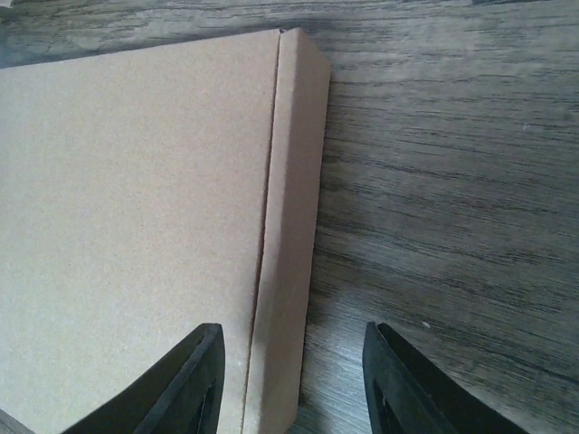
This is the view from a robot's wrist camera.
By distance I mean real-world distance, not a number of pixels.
**I want to know how far the point at 204,182 is from the point at 331,289.**
2.3 in

**how far the point at 135,344 from the point at 361,100**
4.6 in

**How far off is the point at 107,22 from the point at 555,175?**
8.2 in

**Assess if the point at 262,231 is at a larger distance from the camera than the point at 135,344.**
No

**I want to know how far the point at 555,175 is from the camera.**
3.9 in

**So how far away from us is the point at 107,22 in this picture?**
7.1 in

**In this picture, how far from the camera is the point at 331,289?**
5.0 in

**Camera-to-point at 361,100 range?**
4.8 in

